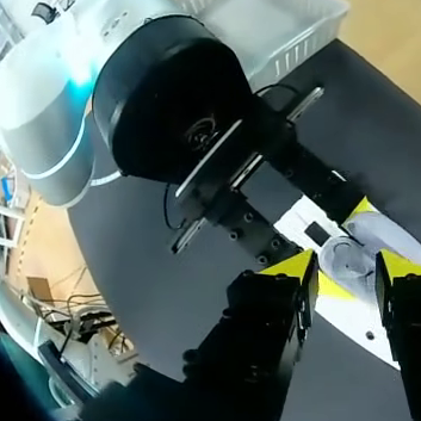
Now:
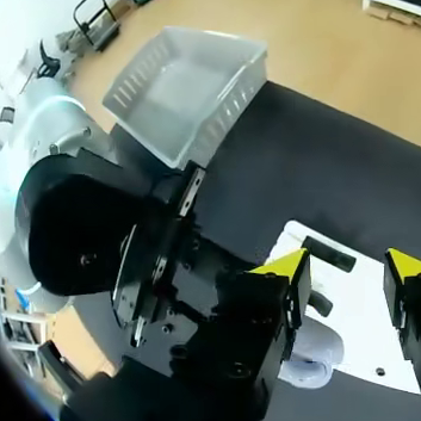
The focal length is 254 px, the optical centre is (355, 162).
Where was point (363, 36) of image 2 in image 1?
[416, 26]
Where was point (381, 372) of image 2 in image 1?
[370, 336]
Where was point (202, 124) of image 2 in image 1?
[272, 58]
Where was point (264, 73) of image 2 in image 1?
[336, 30]
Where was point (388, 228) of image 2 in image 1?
[416, 204]
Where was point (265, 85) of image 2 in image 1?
[333, 41]
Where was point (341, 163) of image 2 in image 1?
[390, 134]
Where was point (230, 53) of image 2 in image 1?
[309, 1]
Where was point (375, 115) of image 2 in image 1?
hidden
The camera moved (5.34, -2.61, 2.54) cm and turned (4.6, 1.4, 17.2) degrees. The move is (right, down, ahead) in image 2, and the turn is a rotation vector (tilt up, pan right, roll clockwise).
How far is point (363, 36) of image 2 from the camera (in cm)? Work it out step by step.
Same point in image 1: (416, 26)
Lens distortion: too large to triangulate
Depth: about 155.9 cm
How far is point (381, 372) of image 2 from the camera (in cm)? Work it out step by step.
Same point in image 1: (370, 336)
Lens distortion: too large to triangulate
Depth: about 24.1 cm
